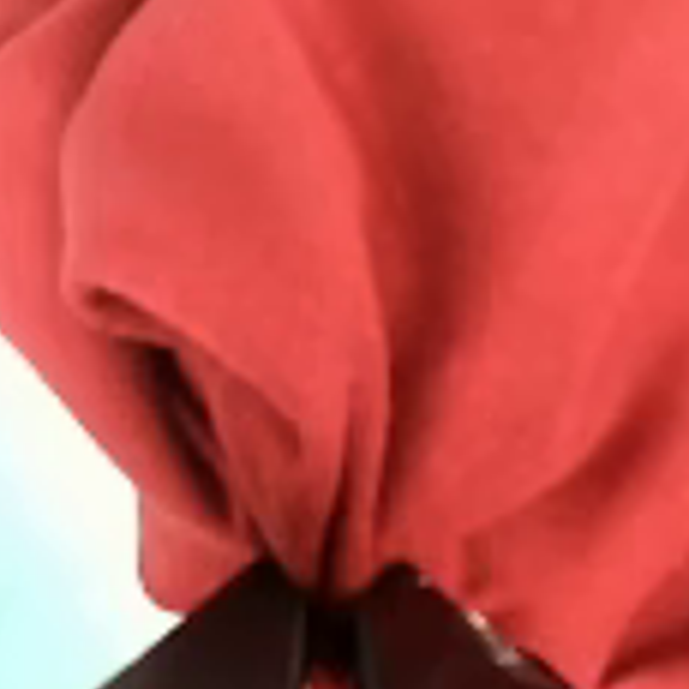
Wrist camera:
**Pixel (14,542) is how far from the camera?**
About 315 millimeters from the camera.

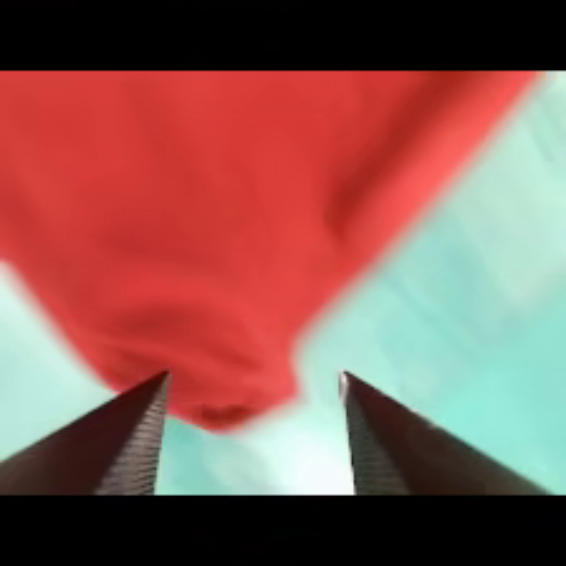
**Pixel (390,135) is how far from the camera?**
About 286 millimeters from the camera.

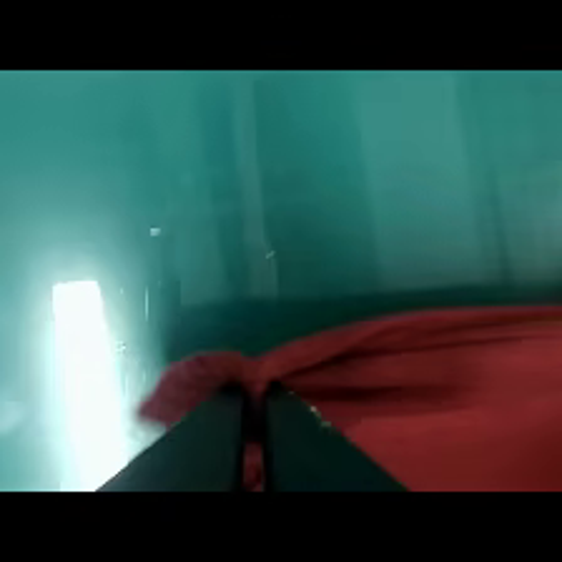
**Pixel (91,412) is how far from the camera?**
About 376 millimeters from the camera.

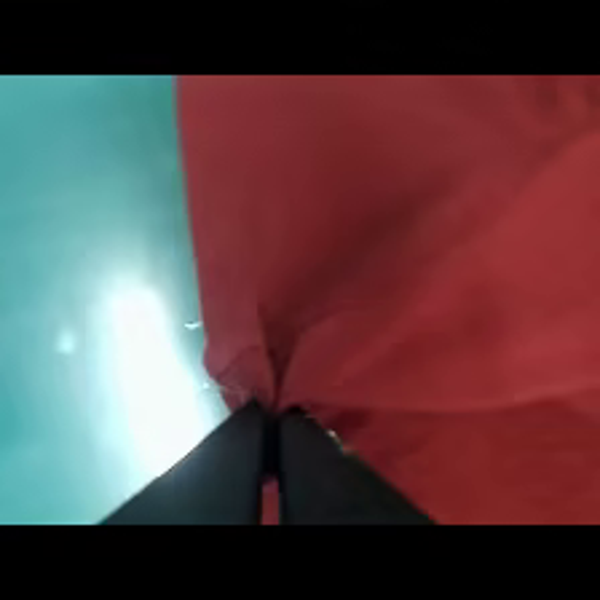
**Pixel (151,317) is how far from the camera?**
About 360 millimeters from the camera.

